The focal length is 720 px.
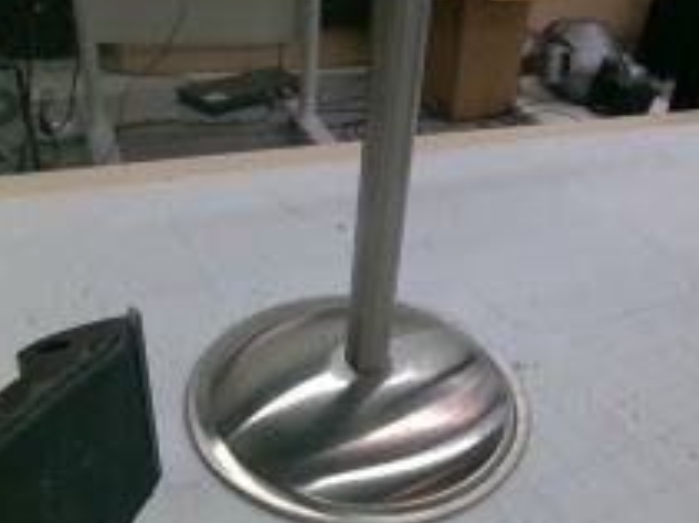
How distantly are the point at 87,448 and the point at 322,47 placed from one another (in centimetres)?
267.3

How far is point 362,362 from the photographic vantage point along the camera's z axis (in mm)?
305

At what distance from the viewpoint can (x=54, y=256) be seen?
1.333 feet

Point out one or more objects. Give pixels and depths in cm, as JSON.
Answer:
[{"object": "metal stand", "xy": [359, 415], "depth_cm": 30.2}]

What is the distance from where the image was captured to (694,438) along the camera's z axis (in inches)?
11.99

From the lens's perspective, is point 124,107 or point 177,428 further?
point 124,107

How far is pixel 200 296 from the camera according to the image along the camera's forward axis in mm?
381

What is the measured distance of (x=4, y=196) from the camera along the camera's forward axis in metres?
0.462

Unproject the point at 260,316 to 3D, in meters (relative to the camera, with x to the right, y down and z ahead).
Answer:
(-0.043, 0.027, 0.362)

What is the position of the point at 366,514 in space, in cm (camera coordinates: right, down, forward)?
(0.6, 9.4, 26.1)

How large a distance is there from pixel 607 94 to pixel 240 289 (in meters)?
2.420

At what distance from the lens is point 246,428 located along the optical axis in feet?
0.964

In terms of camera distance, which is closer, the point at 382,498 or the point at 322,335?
the point at 382,498

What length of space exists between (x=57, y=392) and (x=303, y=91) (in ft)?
7.202

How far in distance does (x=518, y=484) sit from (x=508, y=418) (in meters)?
0.035

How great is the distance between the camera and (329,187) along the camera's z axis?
50.0cm

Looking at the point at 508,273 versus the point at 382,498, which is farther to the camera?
the point at 508,273

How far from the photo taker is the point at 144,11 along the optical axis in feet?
6.545
